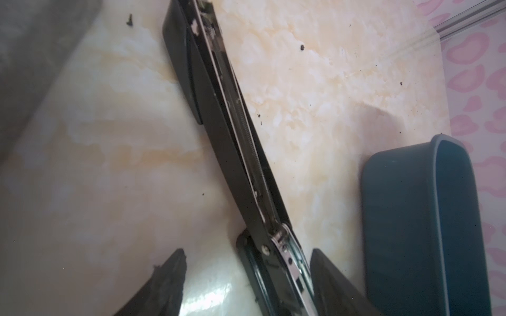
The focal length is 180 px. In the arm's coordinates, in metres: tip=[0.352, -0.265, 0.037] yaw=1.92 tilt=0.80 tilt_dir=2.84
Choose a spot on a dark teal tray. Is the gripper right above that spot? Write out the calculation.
Dark teal tray: at (426, 268)
Going straight down, the gripper lands at: (221, 244)
Offset right in the image ≈ 0.156 m
Offset up in the image ≈ -0.028 m
Image right, in the arm's axes = (cos(yaw), sin(yaw)) = (cos(1.92), sin(1.92)) = (-0.342, 0.940)
Image up, in the arm's axes = (-sin(yaw), cos(yaw)) = (-0.940, -0.342)
Move = offset right × image right + offset up × image up = 0.156 × (-0.342, 0.940) + (-0.028) × (-0.940, -0.342) = (-0.027, 0.156) m
Target = tip + move = (0.352, -0.265) + (-0.027, 0.156) = (0.325, -0.109) m
Length of the move = √((-0.027)² + 0.156²) = 0.158 m
Lined up (within 0.02 m)? 0.158 ≥ 0.02, so no
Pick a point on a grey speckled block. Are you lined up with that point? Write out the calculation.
Grey speckled block: at (43, 26)
Going straight down, the gripper lands at: (221, 244)
Offset right in the image ≈ -0.084 m
Offset up in the image ≈ 0.090 m
Image right, in the arm's axes = (cos(yaw), sin(yaw)) = (cos(1.92), sin(1.92)) = (-0.342, 0.940)
Image up, in the arm's axes = (-sin(yaw), cos(yaw)) = (-0.940, -0.342)
Move = offset right × image right + offset up × image up = -0.084 × (-0.342, 0.940) + 0.090 × (-0.940, -0.342) = (-0.056, -0.110) m
Target = tip + move = (0.352, -0.265) + (-0.056, -0.110) = (0.296, -0.375) m
Length of the move = √((-0.056)² + (-0.110)²) = 0.123 m
Lined up (within 0.02 m)? 0.123 ≥ 0.02, so no
